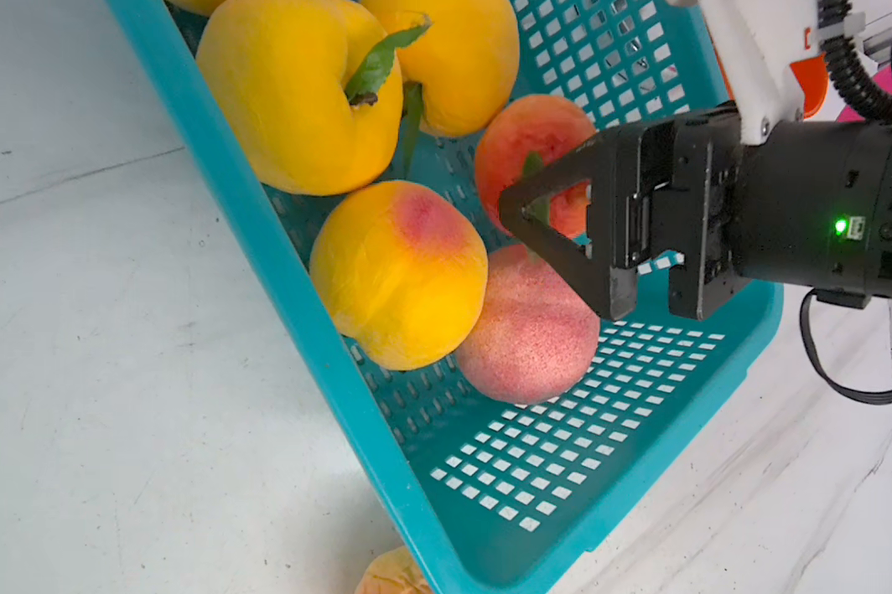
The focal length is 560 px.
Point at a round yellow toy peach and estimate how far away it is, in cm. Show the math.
Location: (397, 255)
Edge pixels: (331, 213), (468, 331)
Size in the image = √((468 − 331)² + (331 − 213)²) = 181 px
Real size ≈ 7.4 cm
Depth = focal length × real size ÷ size in the image = 560 × 7.4 ÷ 181 = 22.9 cm
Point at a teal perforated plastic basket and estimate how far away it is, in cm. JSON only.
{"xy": [503, 486], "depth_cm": 25.9}
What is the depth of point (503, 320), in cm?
26.6
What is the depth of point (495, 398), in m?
0.290
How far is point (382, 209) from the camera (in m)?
0.230
